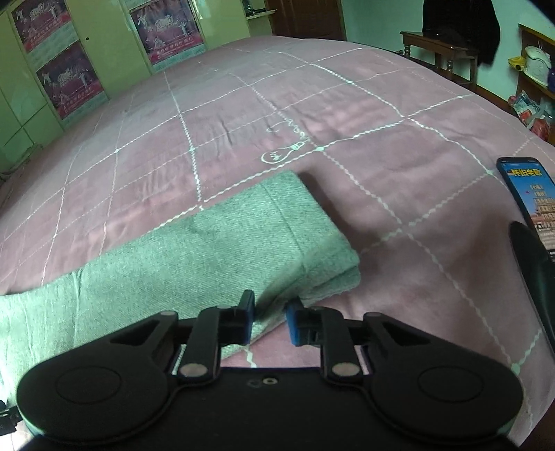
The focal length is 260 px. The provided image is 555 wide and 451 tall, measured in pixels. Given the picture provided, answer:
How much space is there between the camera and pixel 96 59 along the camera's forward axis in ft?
3.723

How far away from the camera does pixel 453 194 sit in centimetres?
21.1

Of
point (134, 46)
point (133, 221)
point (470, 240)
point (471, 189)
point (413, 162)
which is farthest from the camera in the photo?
point (134, 46)

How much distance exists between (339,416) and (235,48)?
3.850 feet

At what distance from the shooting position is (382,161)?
0.856 ft

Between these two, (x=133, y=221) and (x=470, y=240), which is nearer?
(x=470, y=240)

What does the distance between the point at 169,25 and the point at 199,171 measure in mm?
1712

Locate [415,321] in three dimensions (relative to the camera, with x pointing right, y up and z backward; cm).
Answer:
(9.9, -5.6, -15.4)

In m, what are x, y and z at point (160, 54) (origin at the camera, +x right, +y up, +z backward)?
(-0.760, 1.258, -1.331)

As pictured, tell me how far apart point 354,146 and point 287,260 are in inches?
7.05

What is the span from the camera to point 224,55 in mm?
802

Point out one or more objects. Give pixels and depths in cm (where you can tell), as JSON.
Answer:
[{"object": "phone", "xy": [530, 194]}, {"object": "bedspread", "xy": [347, 115], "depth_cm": 33.9}]

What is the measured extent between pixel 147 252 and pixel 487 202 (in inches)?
13.91

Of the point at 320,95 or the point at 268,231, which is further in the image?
the point at 320,95

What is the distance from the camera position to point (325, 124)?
33.4 cm

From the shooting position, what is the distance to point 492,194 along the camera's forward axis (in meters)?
0.198

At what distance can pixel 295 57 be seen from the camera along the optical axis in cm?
54.3

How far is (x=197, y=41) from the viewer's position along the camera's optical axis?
136.5 cm
